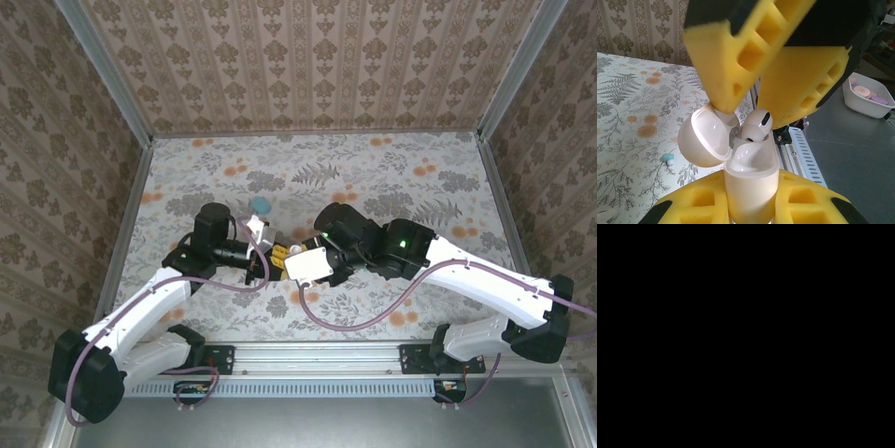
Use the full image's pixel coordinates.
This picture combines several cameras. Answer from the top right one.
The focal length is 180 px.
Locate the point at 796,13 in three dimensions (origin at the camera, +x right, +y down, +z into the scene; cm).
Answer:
(1.8, -3.7, 6.7)

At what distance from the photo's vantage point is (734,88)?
7.6 centimetres

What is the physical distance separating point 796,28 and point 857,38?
0.04 m

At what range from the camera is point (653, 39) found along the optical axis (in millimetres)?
658

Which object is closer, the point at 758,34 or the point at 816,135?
the point at 758,34

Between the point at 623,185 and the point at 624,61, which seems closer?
the point at 623,185

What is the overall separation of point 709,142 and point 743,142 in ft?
0.07

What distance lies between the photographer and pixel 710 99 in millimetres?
82

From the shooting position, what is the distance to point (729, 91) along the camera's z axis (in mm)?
73

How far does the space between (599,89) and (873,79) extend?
99.3 cm

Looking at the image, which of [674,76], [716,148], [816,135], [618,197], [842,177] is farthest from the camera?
[674,76]

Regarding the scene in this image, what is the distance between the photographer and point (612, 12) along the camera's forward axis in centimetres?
59.7

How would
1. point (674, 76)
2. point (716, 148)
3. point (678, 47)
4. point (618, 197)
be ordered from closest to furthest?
point (716, 148) < point (618, 197) < point (674, 76) < point (678, 47)

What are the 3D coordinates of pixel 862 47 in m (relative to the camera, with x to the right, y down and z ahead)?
(0.066, -0.037, 0.103)

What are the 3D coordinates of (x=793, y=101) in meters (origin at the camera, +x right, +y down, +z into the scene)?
(0.026, -0.006, 0.104)

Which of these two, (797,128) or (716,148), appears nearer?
(716,148)

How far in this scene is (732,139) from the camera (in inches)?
3.19

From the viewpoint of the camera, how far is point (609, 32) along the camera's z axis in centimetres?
63.3

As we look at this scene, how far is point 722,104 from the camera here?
7.8 cm

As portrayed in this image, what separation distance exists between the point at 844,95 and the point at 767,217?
76.1cm

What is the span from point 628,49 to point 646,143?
489 millimetres

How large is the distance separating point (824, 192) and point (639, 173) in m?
0.34

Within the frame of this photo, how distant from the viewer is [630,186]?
0.30 m
